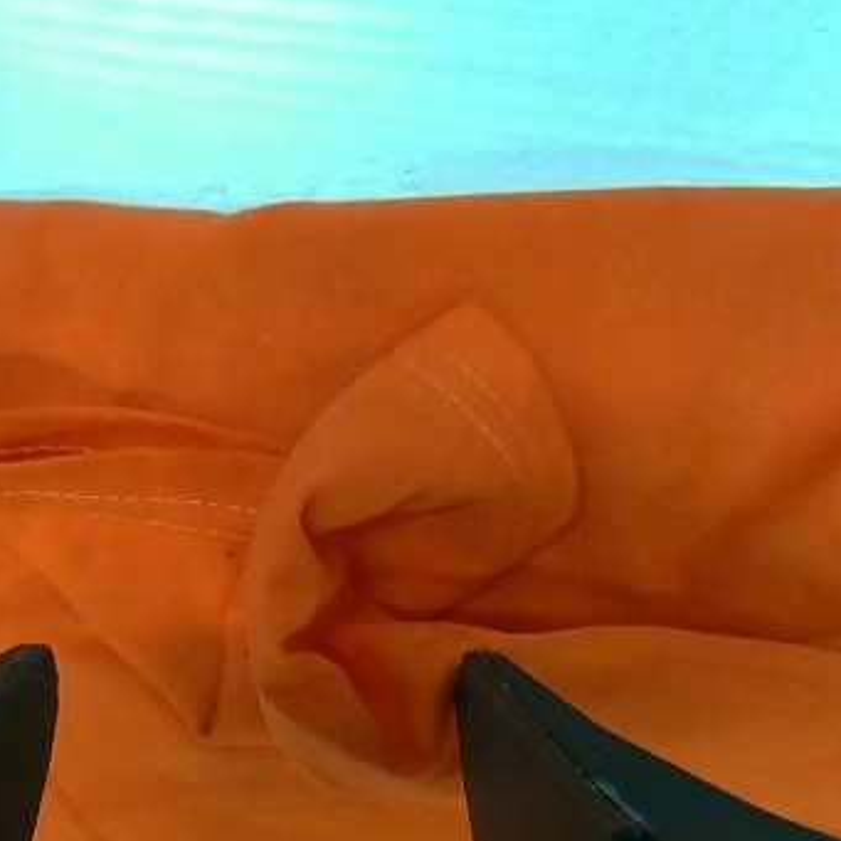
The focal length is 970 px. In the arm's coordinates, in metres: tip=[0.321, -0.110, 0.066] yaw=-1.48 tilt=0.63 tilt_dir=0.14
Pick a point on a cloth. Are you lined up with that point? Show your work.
Cloth: pixel (721, 457)
Where the gripper would land if lowered vertically: (260, 626)
Gap right in the image ~ 0.085 m
Gap up in the image ~ 0.027 m
Image right, in the arm's axes = (cos(yaw), sin(yaw)) = (cos(-1.48), sin(-1.48)) = (0.091, -0.996)
Image up, in the arm's axes = (-sin(yaw), cos(yaw)) = (0.996, 0.091)
Move = gap right * image right + gap up * image up = 0.085 * (0.091, -0.996) + 0.027 * (0.996, 0.091) = (0.035, -0.082) m
Goal = tip + move = (0.321, -0.110) + (0.035, -0.082) = (0.356, -0.192) m
Length of the move = sqrt(0.035**2 + (-0.082)**2) = 0.089 m
Lined up (within 0.02 m)? 0.089 >= 0.02, so no
